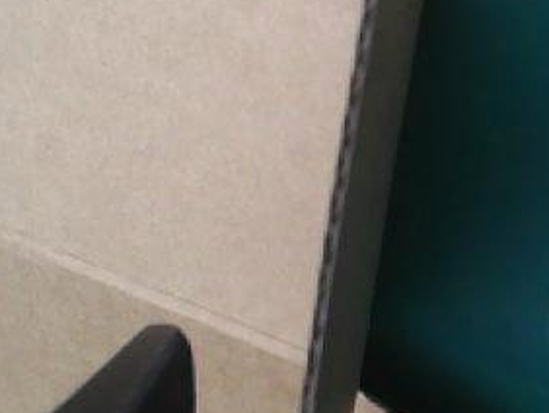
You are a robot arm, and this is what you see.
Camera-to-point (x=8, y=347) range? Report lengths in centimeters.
The camera is 29.4 cm from point (x=8, y=347).

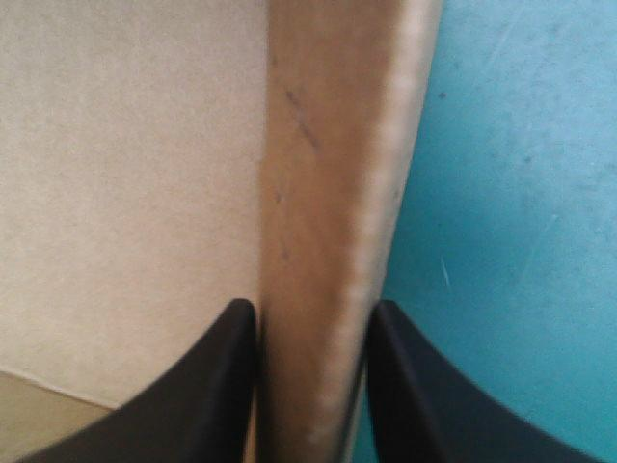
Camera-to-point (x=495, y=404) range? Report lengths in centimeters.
The camera is 7.6 cm from point (x=495, y=404).

